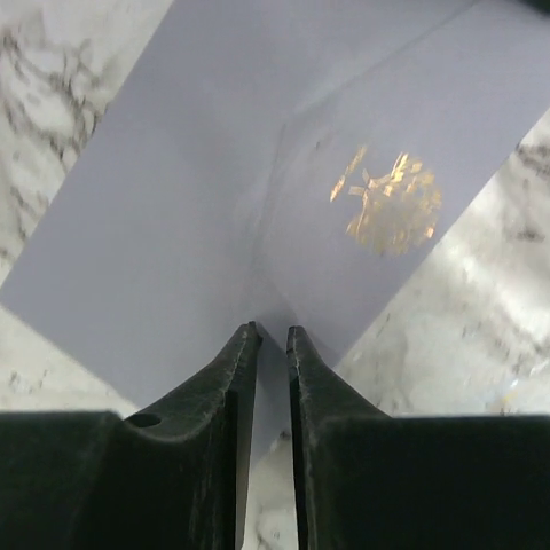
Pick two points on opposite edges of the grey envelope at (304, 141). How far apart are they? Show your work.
Physical span: about 11.2 cm
Opposite edges: (160, 23), (434, 247)
Span in pixels = sqrt((434 - 160)^2 + (247 - 23)^2) = 354 px
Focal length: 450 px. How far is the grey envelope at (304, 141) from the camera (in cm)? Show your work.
Distance from the camera = focal length * physical span / span in pixels = 450 * 11.2 / 354 = 14.2 cm
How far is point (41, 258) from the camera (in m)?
0.157
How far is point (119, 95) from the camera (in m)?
0.146
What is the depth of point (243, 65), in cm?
14.0
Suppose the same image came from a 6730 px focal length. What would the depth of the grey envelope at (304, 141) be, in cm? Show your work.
Distance from the camera = focal length * physical span / span in pixels = 6730 * 11.2 / 354 = 212.9 cm
